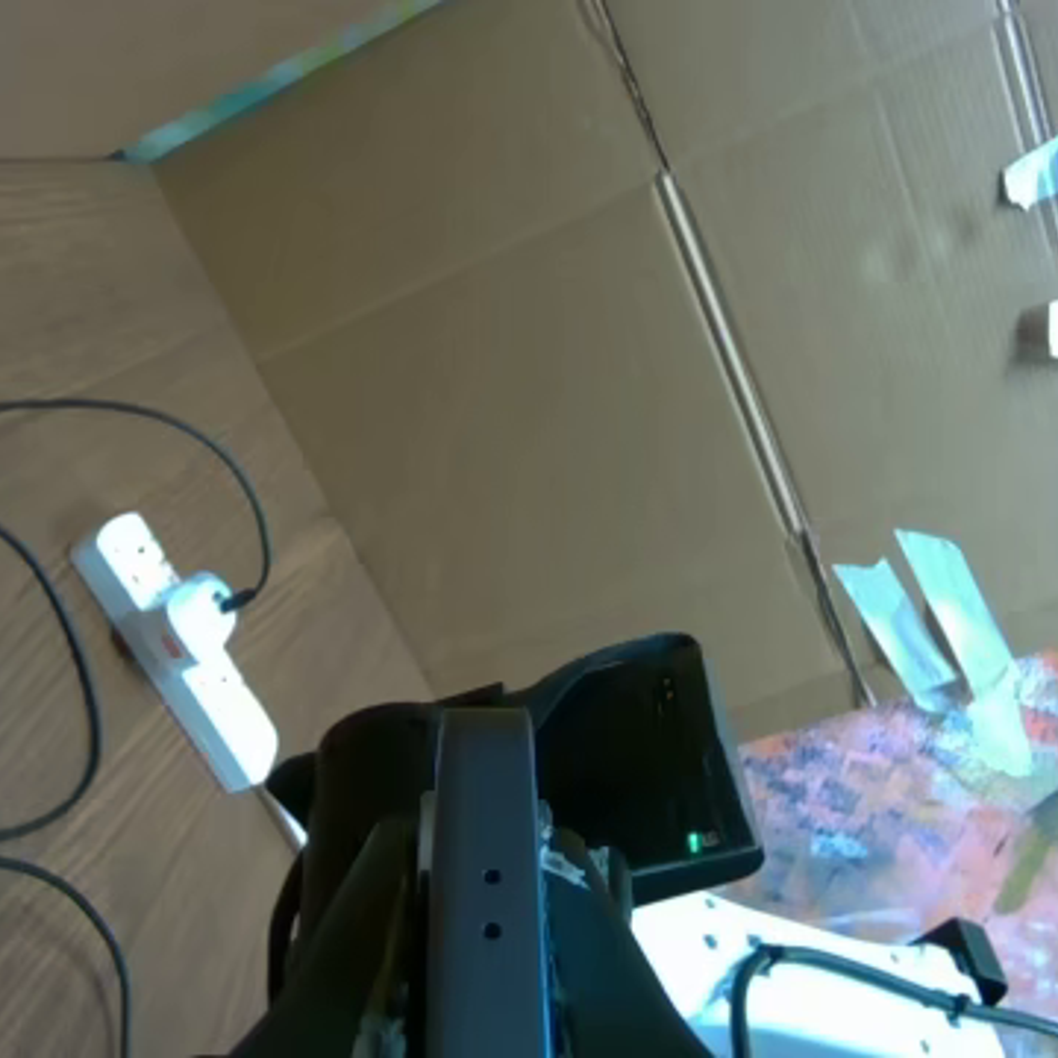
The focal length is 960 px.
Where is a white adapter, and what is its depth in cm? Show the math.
Location: (160, 606)
Edges: (150, 675), (232, 619)
Span in pixels = sqrt((232 - 150)^2 + (675 - 619)^2) = 99 px
Physical span ≈ 6.5 cm
Depth = focal length * physical span / span in pixels = 960 * 6.5 / 99 = 63.0 cm
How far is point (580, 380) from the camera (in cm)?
93.7
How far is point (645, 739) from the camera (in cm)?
24.7
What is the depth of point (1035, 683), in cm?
100.1
